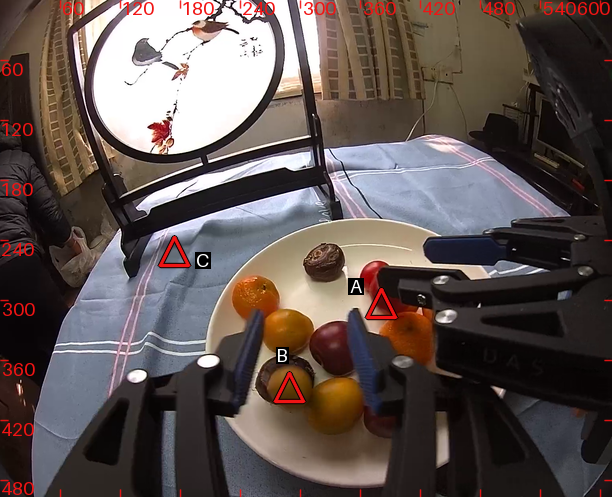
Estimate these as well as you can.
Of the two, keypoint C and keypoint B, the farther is keypoint C.
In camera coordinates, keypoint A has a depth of 7.5 inches.
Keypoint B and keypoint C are 11.8 inches apart.
